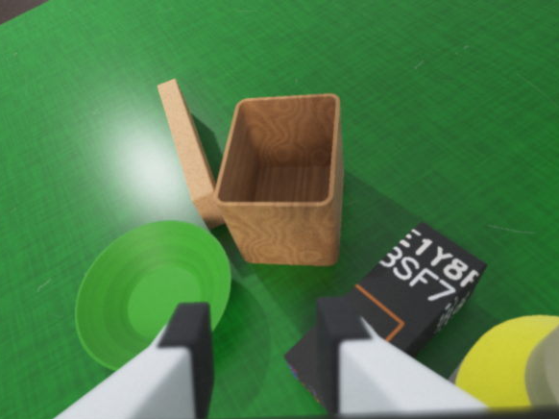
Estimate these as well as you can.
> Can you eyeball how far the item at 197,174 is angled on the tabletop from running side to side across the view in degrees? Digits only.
70
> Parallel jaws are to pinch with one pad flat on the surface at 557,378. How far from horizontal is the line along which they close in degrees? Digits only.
90
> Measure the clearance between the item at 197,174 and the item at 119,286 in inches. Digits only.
0.3
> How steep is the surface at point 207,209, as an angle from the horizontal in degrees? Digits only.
90
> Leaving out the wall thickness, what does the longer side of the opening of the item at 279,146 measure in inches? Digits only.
2.6
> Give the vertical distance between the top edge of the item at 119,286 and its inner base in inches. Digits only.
0.6
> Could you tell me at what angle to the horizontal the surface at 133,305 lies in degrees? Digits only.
0
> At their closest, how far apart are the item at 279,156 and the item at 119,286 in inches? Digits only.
0.3
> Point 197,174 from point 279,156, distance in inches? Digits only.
2.1
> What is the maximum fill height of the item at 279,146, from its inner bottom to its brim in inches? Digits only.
2.1
